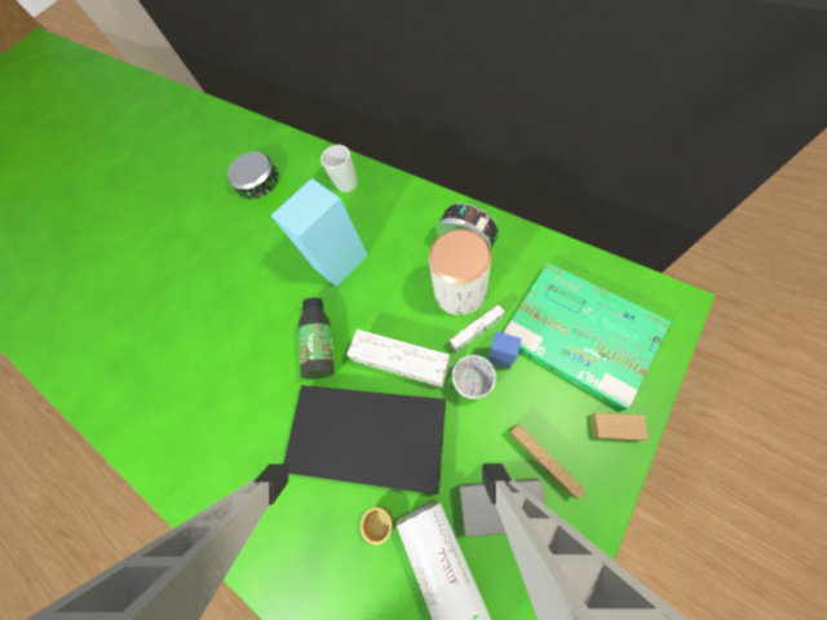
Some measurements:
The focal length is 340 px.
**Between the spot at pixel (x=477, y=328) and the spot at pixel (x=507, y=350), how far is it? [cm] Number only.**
6.6

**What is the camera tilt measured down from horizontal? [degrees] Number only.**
67

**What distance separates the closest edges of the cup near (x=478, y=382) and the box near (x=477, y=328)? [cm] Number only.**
2.0

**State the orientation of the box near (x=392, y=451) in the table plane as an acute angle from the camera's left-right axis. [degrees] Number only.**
6

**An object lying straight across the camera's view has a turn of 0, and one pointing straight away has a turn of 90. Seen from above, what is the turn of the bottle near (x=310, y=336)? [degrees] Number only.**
80

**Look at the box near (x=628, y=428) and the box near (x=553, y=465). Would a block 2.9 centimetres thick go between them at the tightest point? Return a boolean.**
True

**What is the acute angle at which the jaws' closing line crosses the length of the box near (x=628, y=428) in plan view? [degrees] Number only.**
4

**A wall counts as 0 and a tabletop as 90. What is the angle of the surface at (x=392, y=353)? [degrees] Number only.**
90

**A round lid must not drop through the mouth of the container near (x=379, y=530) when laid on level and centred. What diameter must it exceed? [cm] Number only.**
3.1

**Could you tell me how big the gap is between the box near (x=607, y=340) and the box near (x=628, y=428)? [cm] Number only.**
0.6

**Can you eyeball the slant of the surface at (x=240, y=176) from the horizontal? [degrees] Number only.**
0

